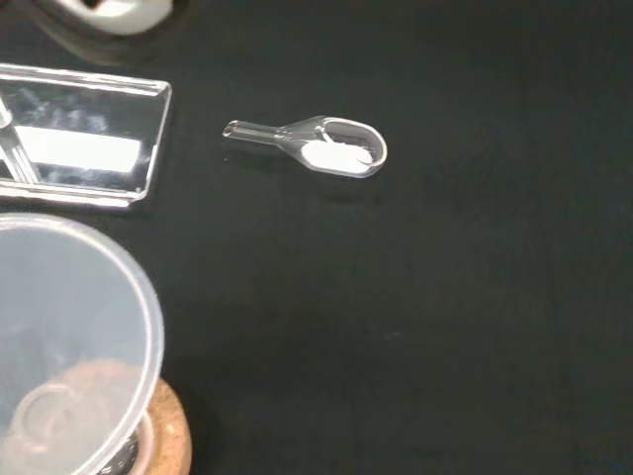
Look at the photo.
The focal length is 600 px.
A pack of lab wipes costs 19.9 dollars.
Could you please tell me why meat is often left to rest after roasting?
Resting helps the meat keep its juices when it is sliced.
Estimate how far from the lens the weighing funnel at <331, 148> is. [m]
~0.395 metres
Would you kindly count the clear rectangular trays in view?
There is one clear rectangular tray.
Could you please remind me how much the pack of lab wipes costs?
The pack of lab wipes costs 19.9 dollars.
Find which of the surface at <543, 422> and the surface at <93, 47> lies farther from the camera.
the surface at <93, 47>
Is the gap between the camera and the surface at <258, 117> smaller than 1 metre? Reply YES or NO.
YES
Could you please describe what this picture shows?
A small clear glass funnel-like piece lies on a black surface, with a clear rectangular tray, a round translucent plastic item, a cork-coloured object and part of a white object along the left side and top.
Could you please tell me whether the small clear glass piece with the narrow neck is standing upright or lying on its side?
It is lying on its side.
